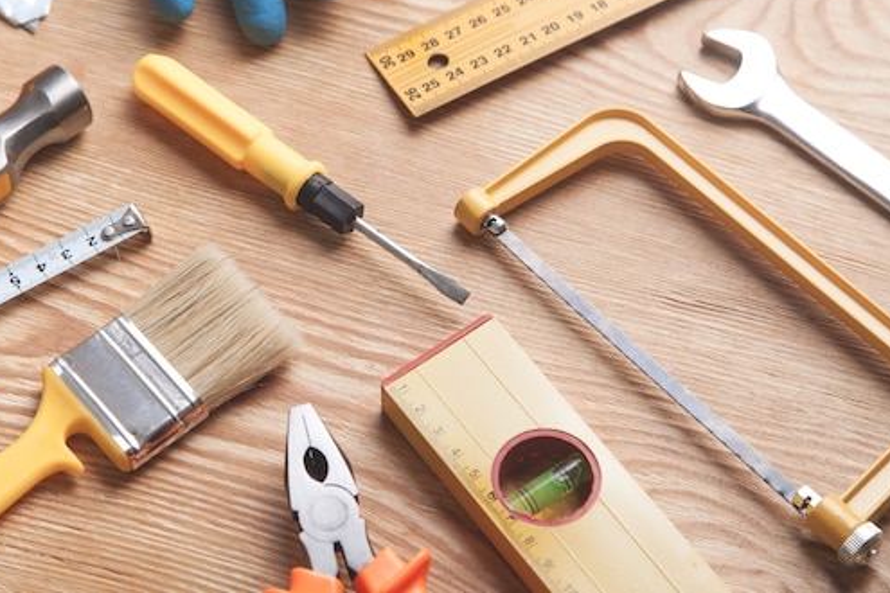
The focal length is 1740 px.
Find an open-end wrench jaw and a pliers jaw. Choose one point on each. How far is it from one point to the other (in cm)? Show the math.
Open-end wrench jaw: pixel (741, 81), depth: about 65.4 cm
Pliers jaw: pixel (324, 496), depth: about 55.4 cm
Difference in the image plane: about 21.1 cm
Depth difference = 65.4 - 55.4 = 10.0 cm
Total distance = sqrt(difference in the image plane^2 + depth difference^2) = sqrt(21.1^2 + 10.0^2) = 23.3 cm
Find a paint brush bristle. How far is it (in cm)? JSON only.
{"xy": [214, 326], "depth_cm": 59.1}
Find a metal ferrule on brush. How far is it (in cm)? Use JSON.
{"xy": [130, 390], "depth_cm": 57.8}
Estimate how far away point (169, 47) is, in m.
0.671
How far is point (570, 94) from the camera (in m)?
0.664
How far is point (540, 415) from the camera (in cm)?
57.9
